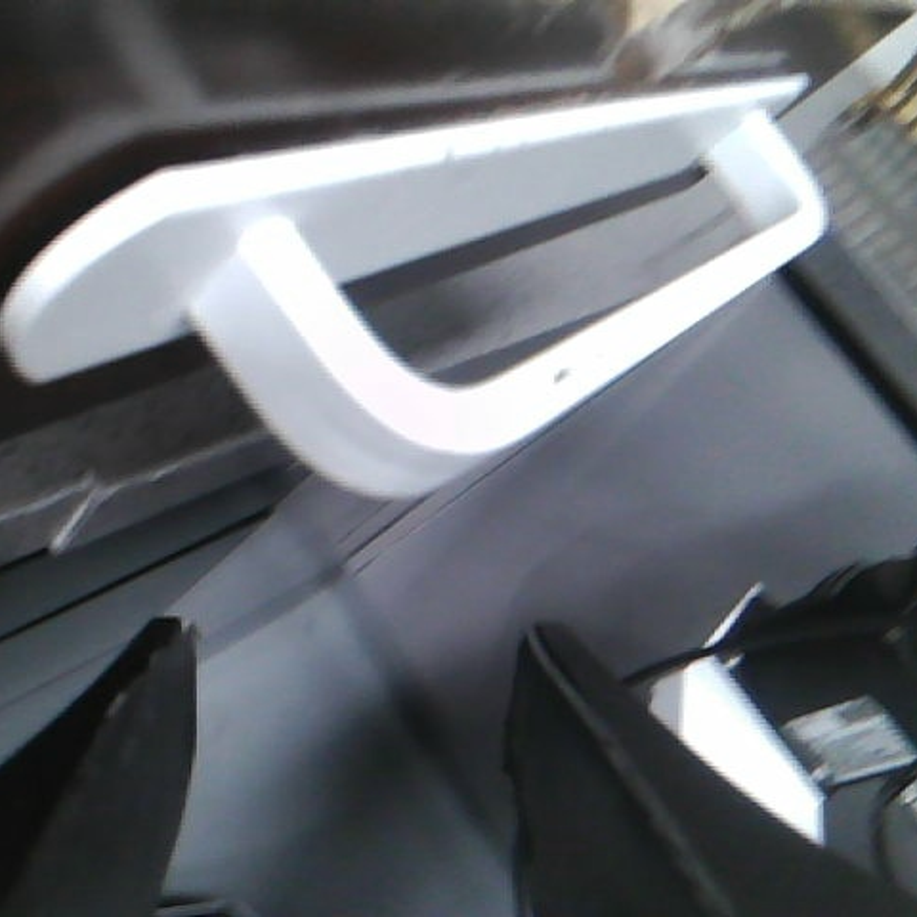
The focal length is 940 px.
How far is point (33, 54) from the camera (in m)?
0.067
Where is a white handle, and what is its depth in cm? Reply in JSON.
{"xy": [314, 386], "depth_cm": 9.6}
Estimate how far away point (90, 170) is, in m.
0.080
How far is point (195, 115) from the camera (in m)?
0.083
